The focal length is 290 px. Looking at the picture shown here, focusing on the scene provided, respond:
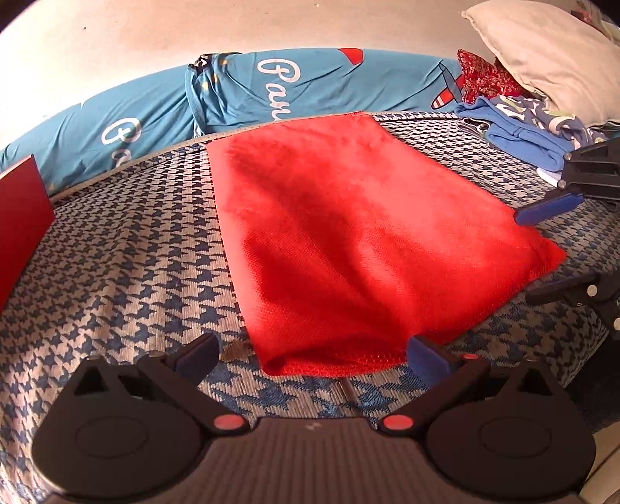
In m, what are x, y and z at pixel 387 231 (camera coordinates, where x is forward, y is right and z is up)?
(0.221, 0.059, 0.030)

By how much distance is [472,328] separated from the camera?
0.161 metres

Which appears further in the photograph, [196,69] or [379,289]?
[196,69]

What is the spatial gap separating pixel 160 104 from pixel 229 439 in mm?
554

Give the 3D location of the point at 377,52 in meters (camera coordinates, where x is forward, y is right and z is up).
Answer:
(0.509, 0.148, 0.496)

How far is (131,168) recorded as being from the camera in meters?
0.412

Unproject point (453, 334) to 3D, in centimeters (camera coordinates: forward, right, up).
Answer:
(15.7, 8.5, -3.9)

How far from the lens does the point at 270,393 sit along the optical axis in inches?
5.47

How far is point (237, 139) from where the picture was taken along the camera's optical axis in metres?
0.343

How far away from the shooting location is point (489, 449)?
0.148 feet

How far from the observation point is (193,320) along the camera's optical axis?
0.584 ft

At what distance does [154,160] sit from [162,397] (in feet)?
1.571

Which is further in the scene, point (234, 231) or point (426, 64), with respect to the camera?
point (426, 64)

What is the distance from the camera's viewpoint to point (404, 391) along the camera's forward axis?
134 millimetres

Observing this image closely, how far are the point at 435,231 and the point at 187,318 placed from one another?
0.652 ft

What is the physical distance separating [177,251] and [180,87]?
0.379 m

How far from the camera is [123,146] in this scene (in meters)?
0.412

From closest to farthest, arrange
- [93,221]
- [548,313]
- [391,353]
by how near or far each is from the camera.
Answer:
[391,353], [548,313], [93,221]

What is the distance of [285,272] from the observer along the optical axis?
0.177 m

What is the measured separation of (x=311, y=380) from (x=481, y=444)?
103 mm

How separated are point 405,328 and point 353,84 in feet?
1.845

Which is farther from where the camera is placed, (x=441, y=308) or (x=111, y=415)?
(x=441, y=308)

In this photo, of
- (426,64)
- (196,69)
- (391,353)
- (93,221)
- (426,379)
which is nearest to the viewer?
(426,379)
